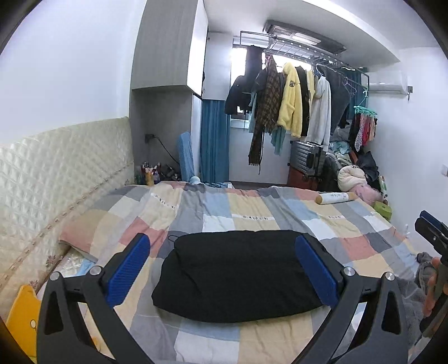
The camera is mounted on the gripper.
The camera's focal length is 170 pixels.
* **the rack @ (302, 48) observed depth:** 1.3m.
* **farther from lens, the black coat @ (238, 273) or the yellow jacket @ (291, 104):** The yellow jacket.
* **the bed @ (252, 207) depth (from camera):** 1.0m.
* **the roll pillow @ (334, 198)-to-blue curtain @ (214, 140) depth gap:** 1.2m.
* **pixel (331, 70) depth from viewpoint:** 1.3m.
